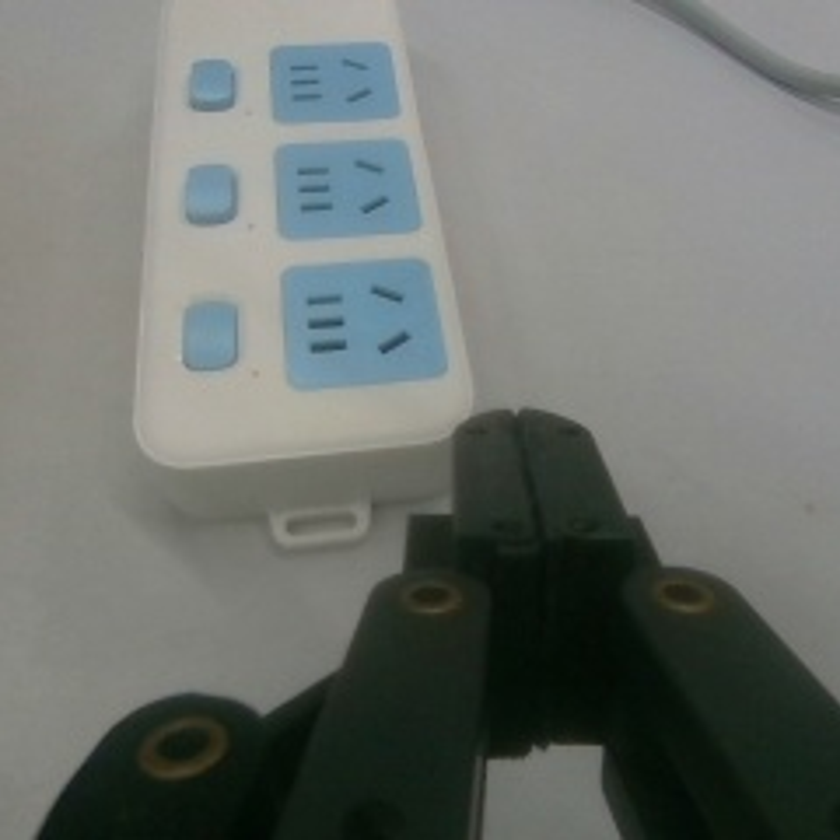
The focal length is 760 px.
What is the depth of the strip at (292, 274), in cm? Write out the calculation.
Actual span ≈ 7.1 cm
Opposite edges: (141, 274), (449, 274)
Span in pixels = 449 - 141 = 308 px
Depth = focal length × actual span / span in pixels = 760 × 7.1 / 308 = 17.5 cm
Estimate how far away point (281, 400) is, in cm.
15.8
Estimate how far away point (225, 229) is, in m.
0.181
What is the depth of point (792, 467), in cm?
19.2
